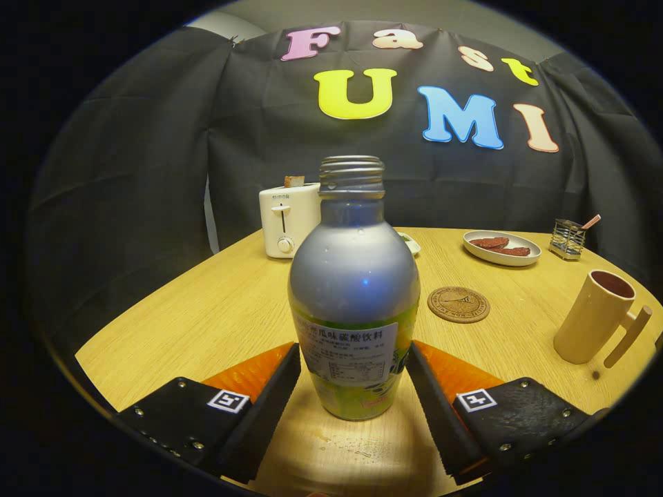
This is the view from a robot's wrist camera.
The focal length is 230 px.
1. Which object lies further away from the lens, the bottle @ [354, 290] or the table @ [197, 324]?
My answer is the table.
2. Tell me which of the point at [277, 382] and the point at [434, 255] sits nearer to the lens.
The nearer one is the point at [277, 382].
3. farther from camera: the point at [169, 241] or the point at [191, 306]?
My answer is the point at [169, 241].
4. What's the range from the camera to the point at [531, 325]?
The camera is 18.7 cm from the point at [531, 325].
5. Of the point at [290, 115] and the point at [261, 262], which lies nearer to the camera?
It's the point at [261, 262].
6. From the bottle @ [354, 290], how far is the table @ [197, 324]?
Around 28.5 cm, point to point.
